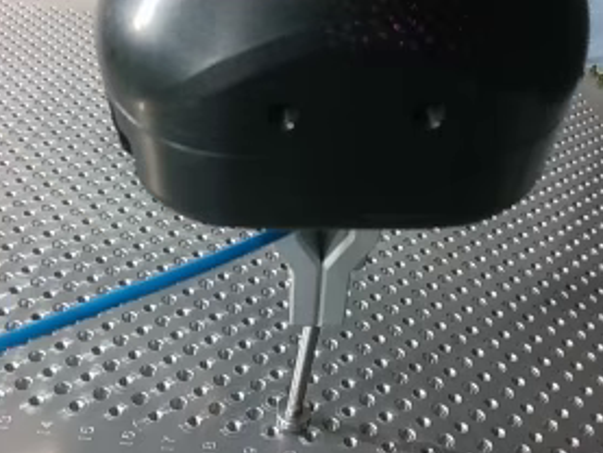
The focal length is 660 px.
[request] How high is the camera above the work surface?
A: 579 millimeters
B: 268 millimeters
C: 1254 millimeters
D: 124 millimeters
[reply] B
